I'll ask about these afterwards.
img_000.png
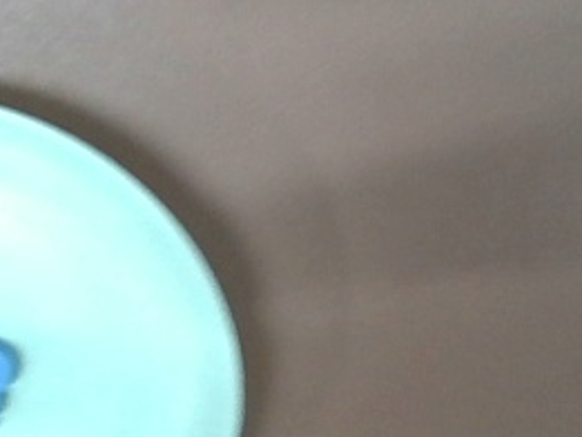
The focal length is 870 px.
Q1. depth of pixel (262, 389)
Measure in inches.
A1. 12.5 inches.

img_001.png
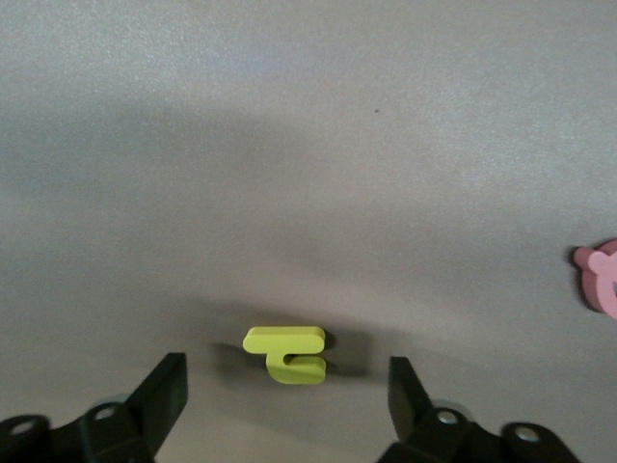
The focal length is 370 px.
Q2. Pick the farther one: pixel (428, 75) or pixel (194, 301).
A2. Pixel (194, 301).

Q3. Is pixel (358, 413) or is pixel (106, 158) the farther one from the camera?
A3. Pixel (358, 413).

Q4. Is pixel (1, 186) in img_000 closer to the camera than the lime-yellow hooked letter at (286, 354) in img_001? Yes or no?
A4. No.

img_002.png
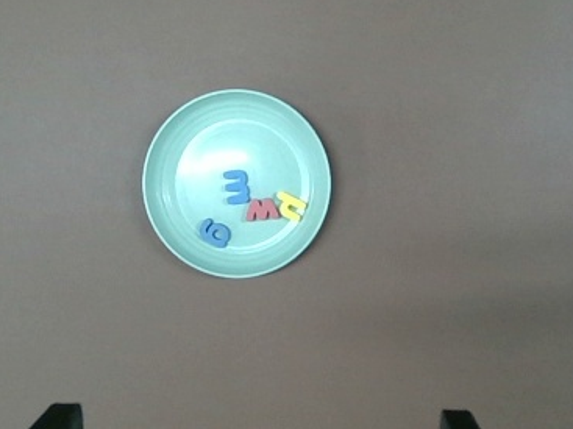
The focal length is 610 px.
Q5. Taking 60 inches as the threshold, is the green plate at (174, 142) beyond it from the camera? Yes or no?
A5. No.

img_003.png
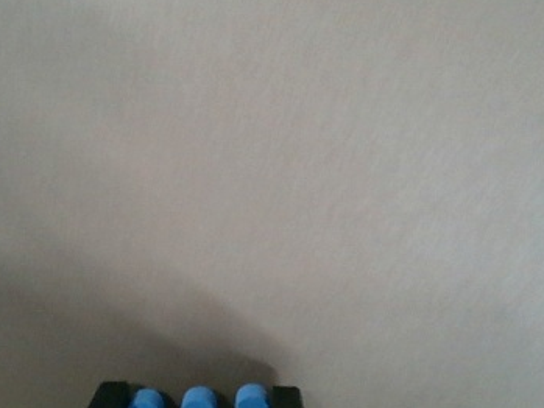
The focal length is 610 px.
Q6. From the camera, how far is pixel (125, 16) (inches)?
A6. 5.8 inches.

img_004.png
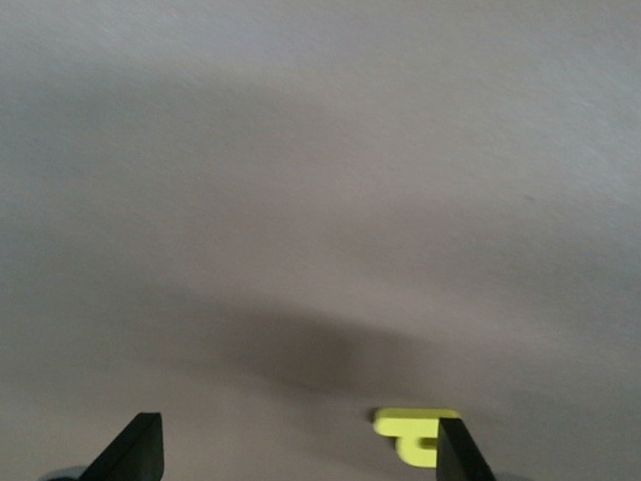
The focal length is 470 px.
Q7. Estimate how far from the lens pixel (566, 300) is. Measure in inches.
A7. 6.8 inches.

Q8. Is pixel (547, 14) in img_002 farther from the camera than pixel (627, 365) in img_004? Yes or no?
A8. Yes.

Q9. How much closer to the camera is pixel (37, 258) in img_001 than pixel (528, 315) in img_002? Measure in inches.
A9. 19.9 inches.

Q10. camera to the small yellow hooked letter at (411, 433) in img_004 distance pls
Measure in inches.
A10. 7.3 inches.

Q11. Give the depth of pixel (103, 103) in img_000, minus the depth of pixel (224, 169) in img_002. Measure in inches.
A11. -14.8 inches.

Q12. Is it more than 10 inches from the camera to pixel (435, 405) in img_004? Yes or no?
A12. No.

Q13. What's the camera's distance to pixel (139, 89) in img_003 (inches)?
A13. 5.9 inches.

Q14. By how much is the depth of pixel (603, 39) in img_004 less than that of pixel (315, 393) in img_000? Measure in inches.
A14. 6.6 inches.

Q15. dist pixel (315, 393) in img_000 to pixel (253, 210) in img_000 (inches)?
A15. 2.9 inches.

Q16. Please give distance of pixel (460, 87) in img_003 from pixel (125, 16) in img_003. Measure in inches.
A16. 3.4 inches.

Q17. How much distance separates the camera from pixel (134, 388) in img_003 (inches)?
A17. 6.2 inches.

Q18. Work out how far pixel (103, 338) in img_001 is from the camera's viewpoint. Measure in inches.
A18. 6.5 inches.

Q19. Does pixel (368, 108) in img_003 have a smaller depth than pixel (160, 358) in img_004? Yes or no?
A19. Yes.

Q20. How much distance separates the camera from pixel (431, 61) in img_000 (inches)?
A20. 11.3 inches.

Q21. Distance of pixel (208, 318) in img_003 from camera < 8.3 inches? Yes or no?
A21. Yes.

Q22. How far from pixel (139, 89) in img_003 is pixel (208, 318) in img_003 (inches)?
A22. 2.4 inches.

